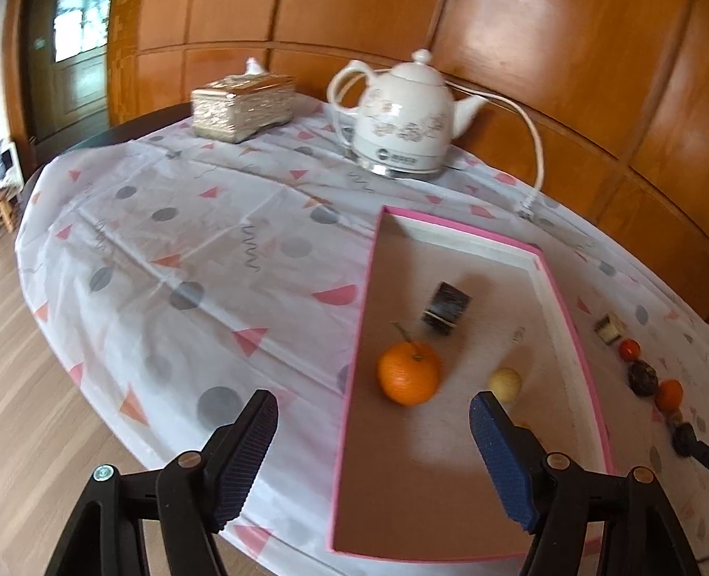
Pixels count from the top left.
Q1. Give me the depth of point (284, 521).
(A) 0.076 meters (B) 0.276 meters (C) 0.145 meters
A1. C

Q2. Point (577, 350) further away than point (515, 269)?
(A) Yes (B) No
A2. B

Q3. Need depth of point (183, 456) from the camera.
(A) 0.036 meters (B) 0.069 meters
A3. B

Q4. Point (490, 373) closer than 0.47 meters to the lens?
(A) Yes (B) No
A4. A

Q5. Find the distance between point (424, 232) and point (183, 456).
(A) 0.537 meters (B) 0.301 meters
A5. B

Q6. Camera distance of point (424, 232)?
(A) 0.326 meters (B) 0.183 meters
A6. A

